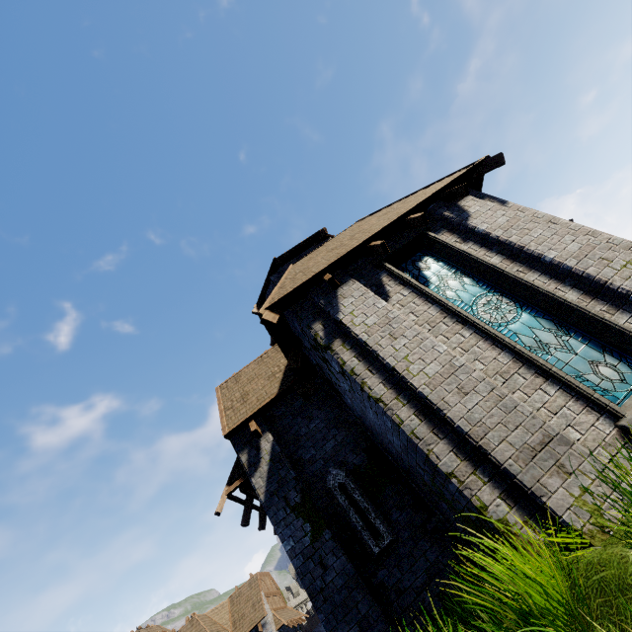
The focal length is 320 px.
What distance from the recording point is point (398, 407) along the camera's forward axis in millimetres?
5250

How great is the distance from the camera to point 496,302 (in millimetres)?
6277

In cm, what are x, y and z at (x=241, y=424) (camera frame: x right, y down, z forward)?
(-199, 289, 845)

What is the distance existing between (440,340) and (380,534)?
4.32m

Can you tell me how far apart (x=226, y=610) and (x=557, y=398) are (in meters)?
33.6

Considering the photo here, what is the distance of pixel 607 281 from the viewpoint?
18.2 ft

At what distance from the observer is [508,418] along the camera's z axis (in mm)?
4578

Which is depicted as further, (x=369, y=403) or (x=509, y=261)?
(x=509, y=261)

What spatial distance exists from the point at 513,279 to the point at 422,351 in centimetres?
255

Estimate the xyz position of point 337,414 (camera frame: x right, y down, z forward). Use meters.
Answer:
(0.58, 2.66, 8.56)

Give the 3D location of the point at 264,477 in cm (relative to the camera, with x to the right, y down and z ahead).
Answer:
(-128, 398, 779)

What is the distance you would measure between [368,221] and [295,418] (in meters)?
6.29

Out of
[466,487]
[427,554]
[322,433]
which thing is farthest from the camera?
[322,433]

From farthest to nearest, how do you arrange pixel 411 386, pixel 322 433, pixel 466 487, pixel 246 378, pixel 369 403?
pixel 246 378 > pixel 322 433 > pixel 369 403 > pixel 411 386 > pixel 466 487

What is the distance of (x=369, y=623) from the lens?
18.9 ft

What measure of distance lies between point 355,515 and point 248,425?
3547 mm

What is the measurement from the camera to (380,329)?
6.06m

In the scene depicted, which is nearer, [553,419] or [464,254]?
[553,419]

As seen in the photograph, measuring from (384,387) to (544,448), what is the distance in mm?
2328

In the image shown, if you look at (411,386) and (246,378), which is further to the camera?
(246,378)

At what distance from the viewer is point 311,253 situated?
422 inches

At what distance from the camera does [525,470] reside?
13.6 ft

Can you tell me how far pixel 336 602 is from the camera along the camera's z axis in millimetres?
6039
